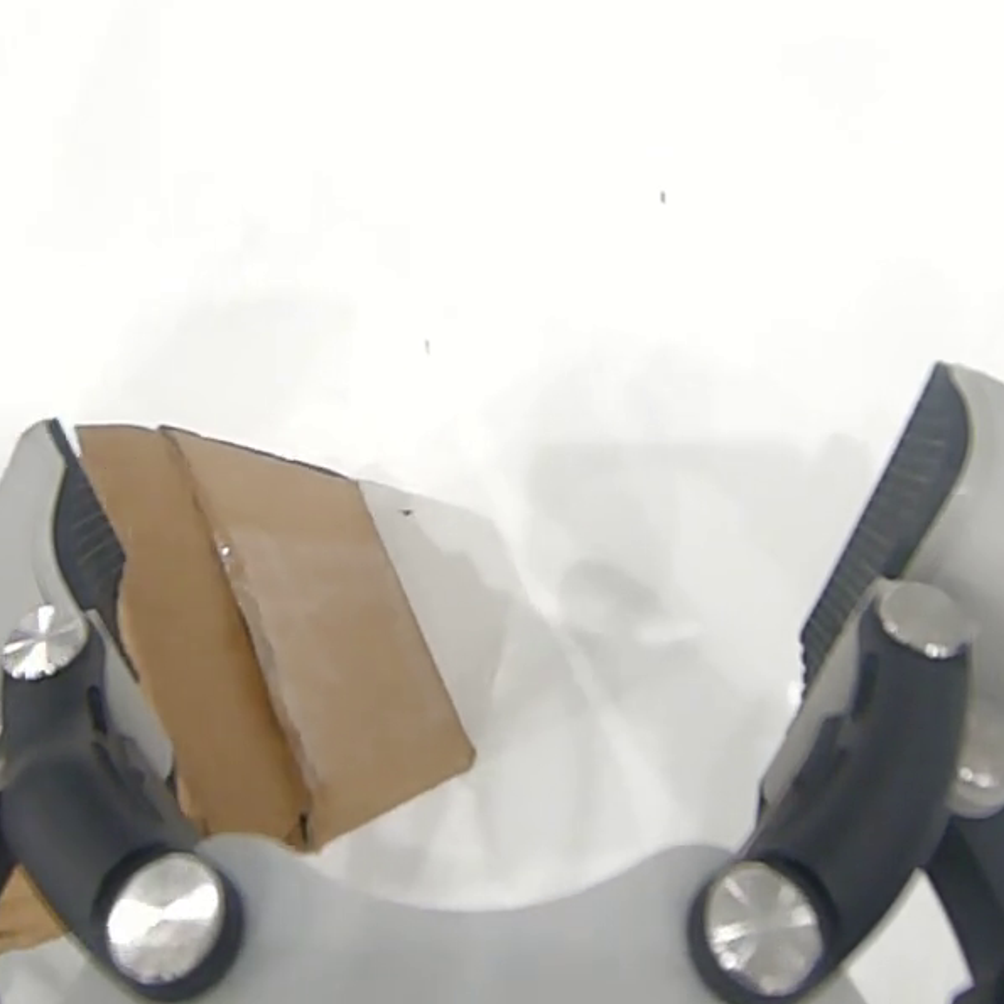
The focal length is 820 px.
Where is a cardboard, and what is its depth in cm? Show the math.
Location: (275, 645)
Endpoints: (177, 430), (351, 829)
Span in pixels = √((351 − 177)² + (829 − 430)²) = 435 px
Actual span ≈ 7.9 cm
Depth = focal length × actual span ÷ span in pixels = 820 × 7.9 ÷ 435 = 14.9 cm
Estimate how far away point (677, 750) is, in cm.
18.3
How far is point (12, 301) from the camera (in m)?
0.295
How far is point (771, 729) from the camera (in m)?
0.179
